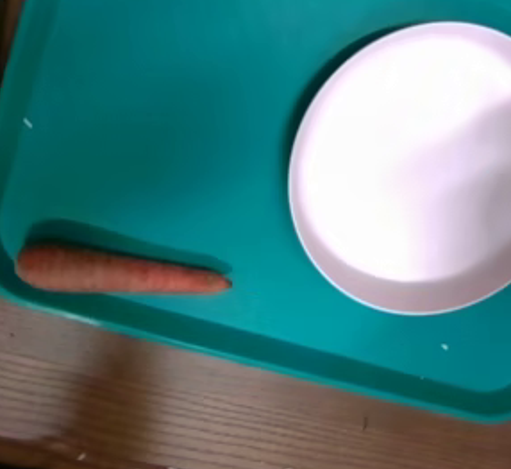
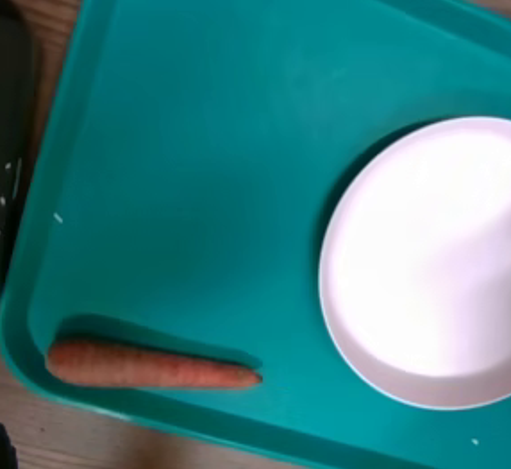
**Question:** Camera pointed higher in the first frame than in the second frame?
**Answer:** no

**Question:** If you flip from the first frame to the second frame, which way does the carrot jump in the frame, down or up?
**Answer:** down

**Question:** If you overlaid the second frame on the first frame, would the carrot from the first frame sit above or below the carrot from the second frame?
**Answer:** above

